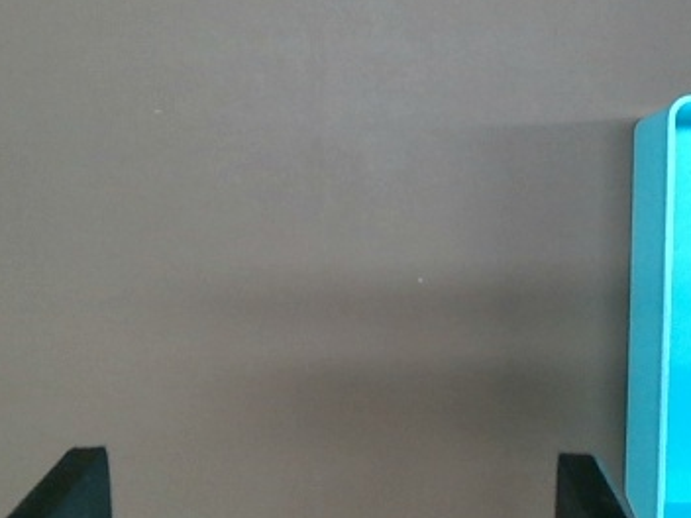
1. distance from camera to the surface at (623, 77)? No need to be exact.
55cm
2. What is the Euclidean distance between the surface at (401, 57) and the surface at (375, 316)? No need to be exact.
20cm
3. Let me know the depth of the surface at (8, 387). No need to be exact.
62cm
4. What distance is the surface at (682, 122) from the camera at? No need to be exact.
55cm
5. Estimate, in the real 3D scene, the distance from the surface at (682, 122) to the surface at (338, 271). No need to be exact.
28cm
